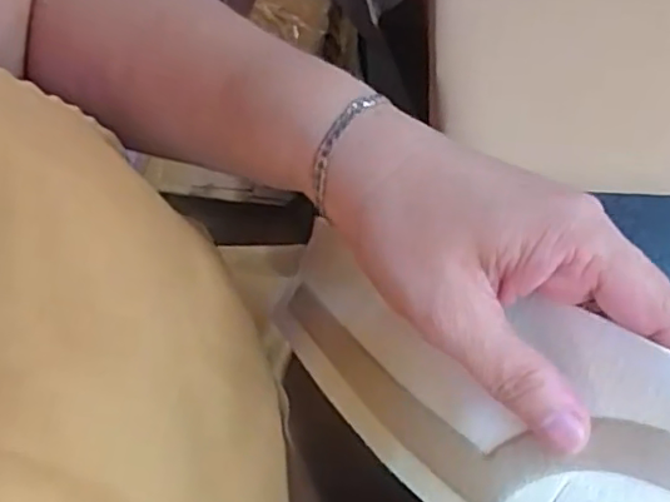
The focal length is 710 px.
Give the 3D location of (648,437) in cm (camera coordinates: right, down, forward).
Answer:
(9.3, 5.6, 19.9)

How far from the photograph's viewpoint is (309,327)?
317 millimetres

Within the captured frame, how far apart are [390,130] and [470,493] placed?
0.120 metres

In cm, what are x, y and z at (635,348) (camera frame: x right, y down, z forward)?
(8.9, 2.9, 19.8)

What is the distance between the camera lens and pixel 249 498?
0.916ft

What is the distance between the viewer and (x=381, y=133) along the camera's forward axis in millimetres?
233

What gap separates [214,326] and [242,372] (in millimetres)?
30

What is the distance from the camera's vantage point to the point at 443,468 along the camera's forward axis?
0.233 m

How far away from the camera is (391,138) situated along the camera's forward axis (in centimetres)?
23.1

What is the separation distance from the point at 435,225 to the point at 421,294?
21 mm

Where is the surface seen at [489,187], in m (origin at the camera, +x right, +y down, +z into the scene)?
(0.048, -0.020, 0.214)

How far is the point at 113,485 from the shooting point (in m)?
0.190

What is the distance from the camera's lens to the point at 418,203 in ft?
0.711

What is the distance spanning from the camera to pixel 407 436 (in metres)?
0.247

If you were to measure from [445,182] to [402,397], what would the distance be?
8.3 cm

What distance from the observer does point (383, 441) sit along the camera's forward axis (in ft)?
0.832

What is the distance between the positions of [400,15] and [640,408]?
336 millimetres

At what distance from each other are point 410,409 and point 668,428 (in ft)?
0.292
